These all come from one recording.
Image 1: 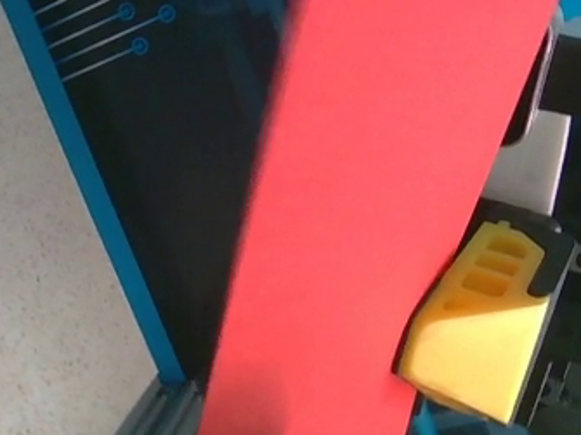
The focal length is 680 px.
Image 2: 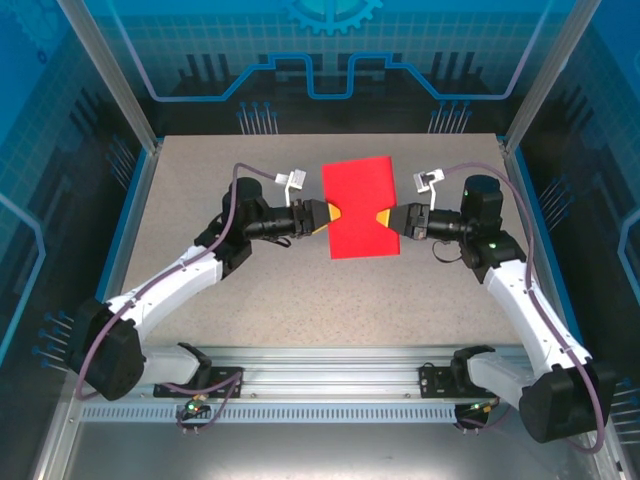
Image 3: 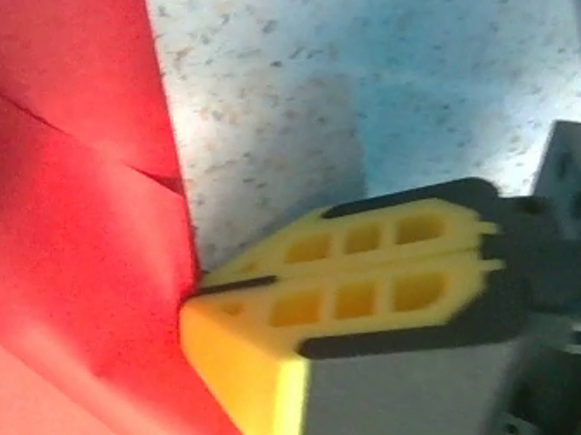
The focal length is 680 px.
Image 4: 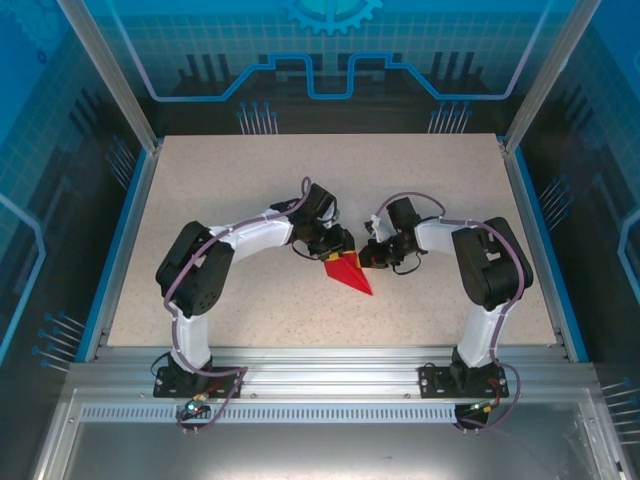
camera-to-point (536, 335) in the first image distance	17 cm
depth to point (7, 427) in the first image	46 cm
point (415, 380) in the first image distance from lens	16 cm
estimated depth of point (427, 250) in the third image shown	13 cm
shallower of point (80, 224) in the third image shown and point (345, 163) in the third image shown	point (80, 224) in the third image shown
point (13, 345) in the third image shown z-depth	11 cm
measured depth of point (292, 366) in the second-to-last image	12 cm
